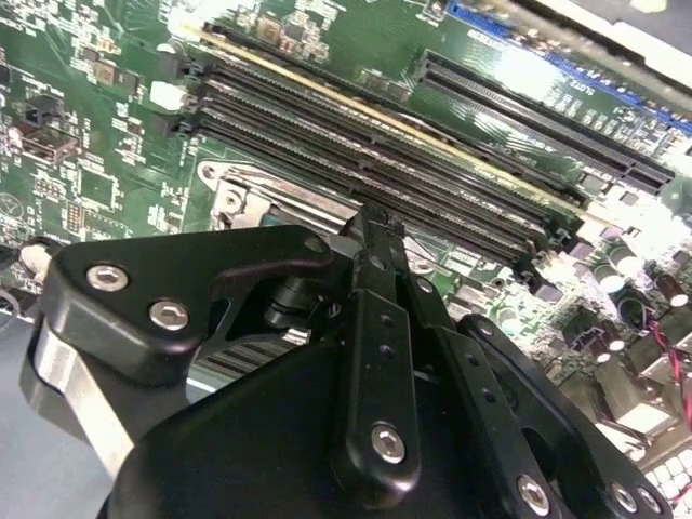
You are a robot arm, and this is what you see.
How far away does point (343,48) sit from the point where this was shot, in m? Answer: It's 0.14 meters away.
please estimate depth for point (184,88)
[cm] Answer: Somewhere near 14 centimeters.
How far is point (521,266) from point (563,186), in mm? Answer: Just about 33 millimeters.
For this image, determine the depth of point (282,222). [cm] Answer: It's about 17 centimeters away.
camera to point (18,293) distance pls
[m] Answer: Its depth is about 0.22 meters.
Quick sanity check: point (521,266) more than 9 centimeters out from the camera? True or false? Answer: True
